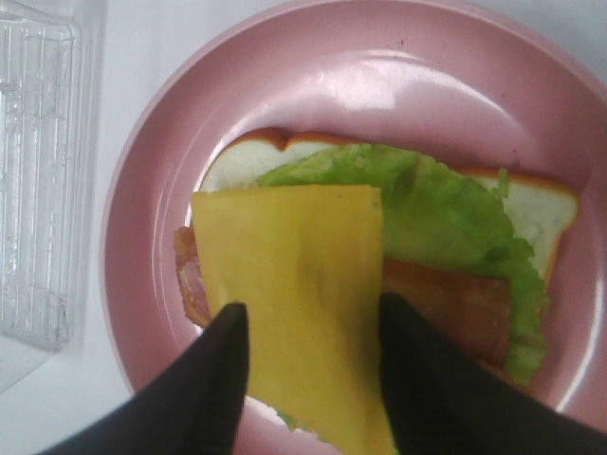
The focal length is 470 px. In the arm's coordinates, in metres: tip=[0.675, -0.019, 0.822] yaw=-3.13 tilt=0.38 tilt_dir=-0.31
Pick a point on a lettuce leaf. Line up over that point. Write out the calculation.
Lettuce leaf: pixel (448, 223)
Going straight down, the gripper lands at: (365, 248)
Gap right in the picture ≈ 0.030 m
Gap up in the picture ≈ 0.019 m
Picture right, in the arm's axes = (cos(yaw), sin(yaw)) = (cos(-3.13), sin(-3.13)) = (-1.000, -0.012)
Picture up, in the arm's axes = (-sin(yaw), cos(yaw)) = (0.012, -1.000)
Move = gap right × picture right + gap up × picture up = 0.030 × (-1.000, -0.012) + 0.019 × (0.012, -1.000) = (-0.030, -0.019) m
Goal = tip + move = (0.675, -0.019) + (-0.030, -0.019) = (0.645, -0.038) m
Distance to move = √((-0.030)² + (-0.019)²) = 0.036 m
Lined up before moving (within 0.02 m)? 0.036 ≥ 0.02, so no
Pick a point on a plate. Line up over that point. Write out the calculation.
Plate: pixel (448, 81)
Going straight down, the gripper lands at: (365, 248)
Gap right in the picture ≈ 0.026 m
Gap up in the picture ≈ 0.064 m
Picture right, in the arm's axes = (cos(yaw), sin(yaw)) = (cos(-3.13), sin(-3.13)) = (-1.000, -0.012)
Picture up, in the arm's axes = (-sin(yaw), cos(yaw)) = (0.012, -1.000)
Move = gap right × picture right + gap up × picture up = 0.026 × (-1.000, -0.012) + 0.064 × (0.012, -1.000) = (-0.025, -0.064) m
Goal = tip + move = (0.675, -0.019) + (-0.025, -0.064) = (0.650, -0.083) m
Distance to move = √((-0.025)² + (-0.064)²) = 0.069 m
Lined up before moving (within 0.02 m)? 0.069 ≥ 0.02, so no
